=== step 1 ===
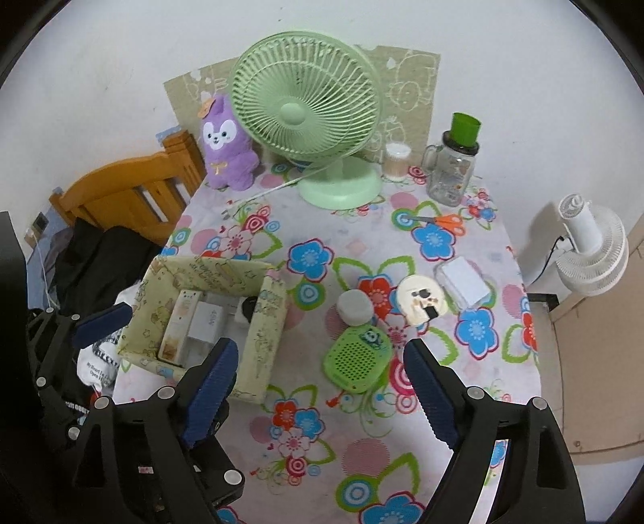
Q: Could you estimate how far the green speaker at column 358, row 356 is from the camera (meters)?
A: I'd say 0.30 m.
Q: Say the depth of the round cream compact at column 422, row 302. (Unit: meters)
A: Approximately 0.33 m.
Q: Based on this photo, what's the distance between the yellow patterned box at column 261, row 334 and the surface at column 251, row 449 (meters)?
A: Just about 0.16 m.
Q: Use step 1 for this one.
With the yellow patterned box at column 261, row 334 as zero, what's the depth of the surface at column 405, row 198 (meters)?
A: It's 0.21 m farther away.
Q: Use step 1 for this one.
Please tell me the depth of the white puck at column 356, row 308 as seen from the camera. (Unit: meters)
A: Maybe 0.32 m.
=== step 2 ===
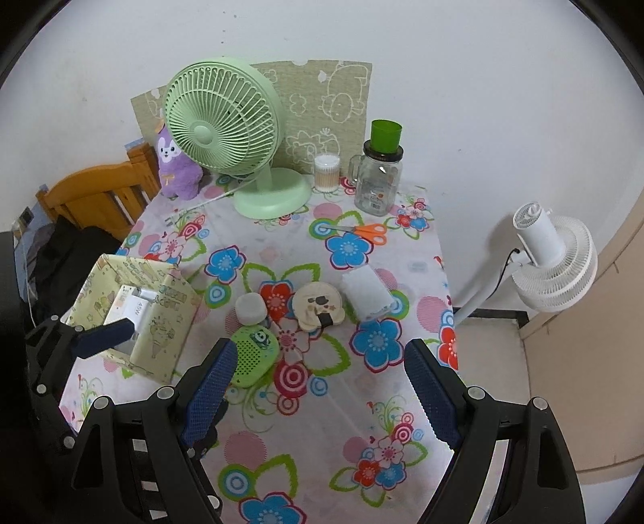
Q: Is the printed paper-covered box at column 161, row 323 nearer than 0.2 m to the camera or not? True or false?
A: false
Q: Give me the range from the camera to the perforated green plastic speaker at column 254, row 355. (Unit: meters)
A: Close to 0.32 m.
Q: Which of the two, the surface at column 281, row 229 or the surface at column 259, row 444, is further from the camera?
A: Probably the surface at column 281, row 229.
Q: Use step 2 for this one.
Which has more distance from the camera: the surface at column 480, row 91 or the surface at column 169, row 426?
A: It would be the surface at column 480, row 91.
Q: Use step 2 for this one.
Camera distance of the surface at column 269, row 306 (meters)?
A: 0.37 m or so.
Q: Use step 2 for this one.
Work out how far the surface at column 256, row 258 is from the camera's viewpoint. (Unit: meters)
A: It's roughly 0.42 m from the lens.
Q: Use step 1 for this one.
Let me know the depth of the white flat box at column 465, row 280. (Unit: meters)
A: I'd say 0.32 m.
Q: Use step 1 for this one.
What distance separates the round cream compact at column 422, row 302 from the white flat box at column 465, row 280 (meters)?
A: I get 0.07 m.
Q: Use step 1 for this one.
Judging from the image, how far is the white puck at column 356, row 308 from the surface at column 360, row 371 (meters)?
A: About 0.08 m apart.
